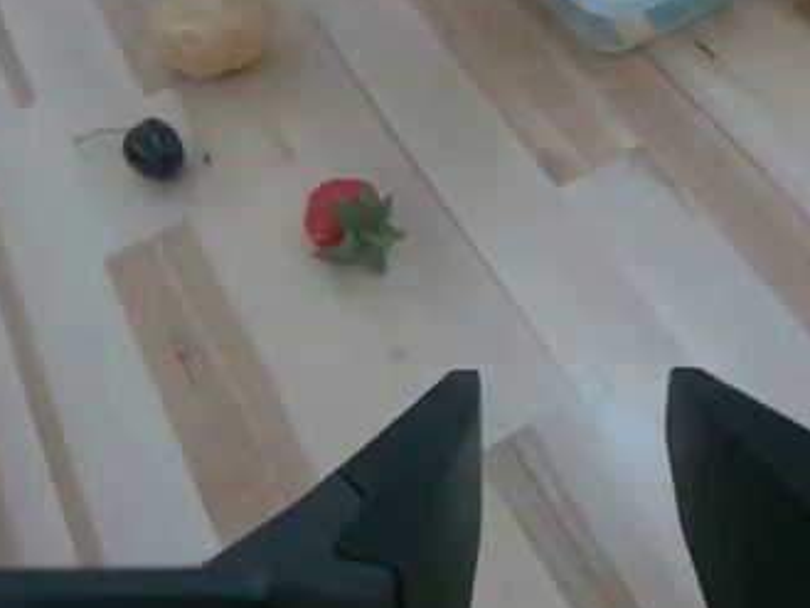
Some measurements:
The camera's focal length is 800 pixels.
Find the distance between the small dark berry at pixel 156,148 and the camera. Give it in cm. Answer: Its depth is about 33.6 centimetres.
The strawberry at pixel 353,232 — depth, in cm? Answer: 30.8 centimetres.
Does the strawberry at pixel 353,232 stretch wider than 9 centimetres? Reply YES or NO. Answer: NO.
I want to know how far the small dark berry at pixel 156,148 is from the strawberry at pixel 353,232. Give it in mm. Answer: About 99 millimetres.
